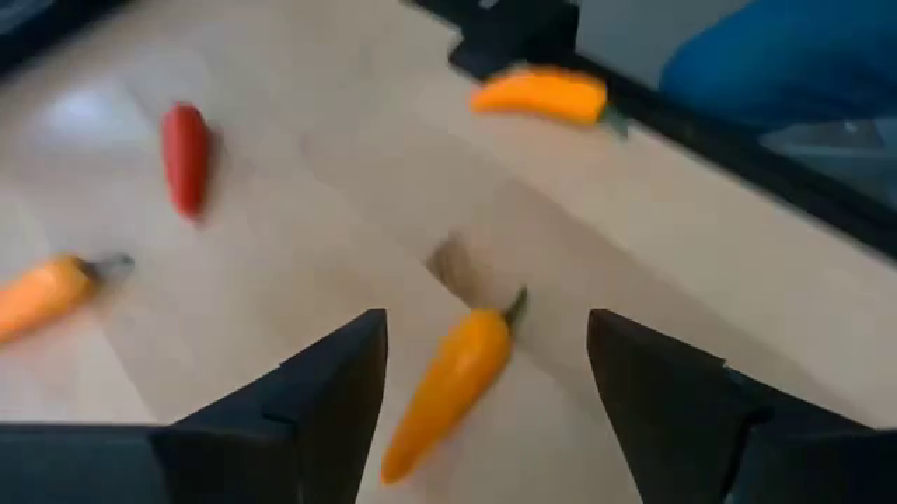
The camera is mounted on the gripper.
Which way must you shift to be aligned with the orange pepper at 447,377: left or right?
That's left.

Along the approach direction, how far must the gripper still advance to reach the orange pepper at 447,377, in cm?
Roughly 0.8 cm ahead of the tips.

